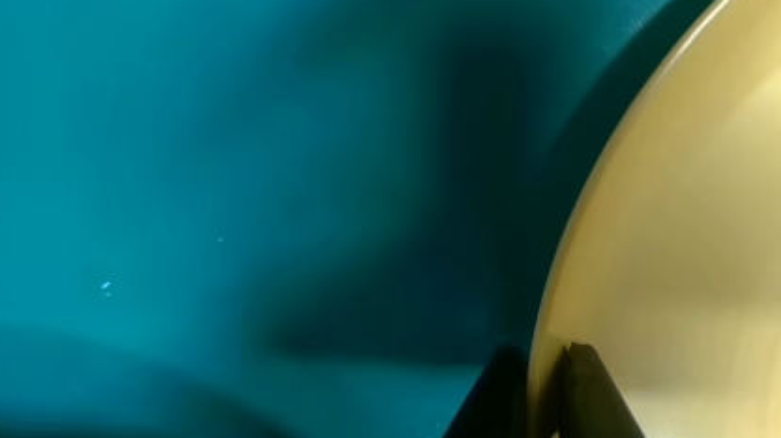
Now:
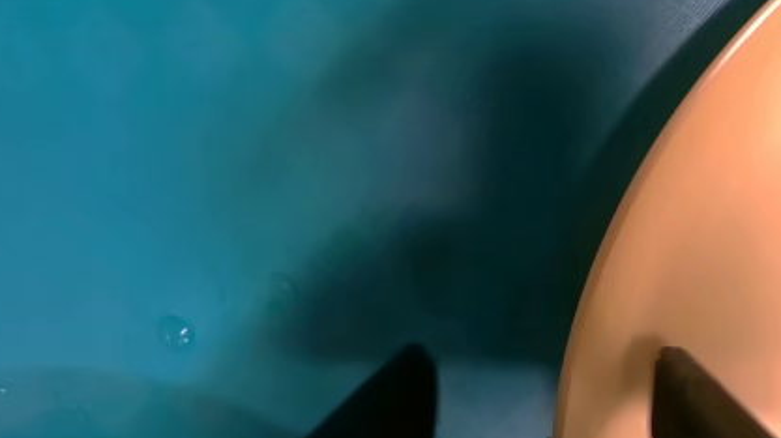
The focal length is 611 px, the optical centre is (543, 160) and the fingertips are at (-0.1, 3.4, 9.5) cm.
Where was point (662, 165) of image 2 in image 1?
[627, 144]
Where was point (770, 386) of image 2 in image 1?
[727, 366]
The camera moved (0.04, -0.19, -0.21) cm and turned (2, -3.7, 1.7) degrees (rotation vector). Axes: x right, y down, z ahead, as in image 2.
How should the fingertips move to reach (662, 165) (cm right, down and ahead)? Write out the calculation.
In image 1: (627, 144)
Lens distortion: small
With the camera's turn undone = (627, 144) rotated by (-2, 3.7, -1.7) degrees = (667, 162)
Parallax in x = 667 - 662 = 5 px, too small to triangulate
Depth by eye ≈ 9.2 cm
Right of the camera = (x - centre x) · depth / focal length = (662 - 543) · 9.2 / 611 = 1.8 cm
Down from the camera = (y - centre y) · depth / focal length = (165 - 160) · 9.2 / 611 = 0.1 cm
Offset = (right, down, depth) - fingertips = (1.8, 0.1, 9.2) - (-0.1, 3.4, 9.5) = (1.9, -3.3, -0.3) cm
Between the fingers? no
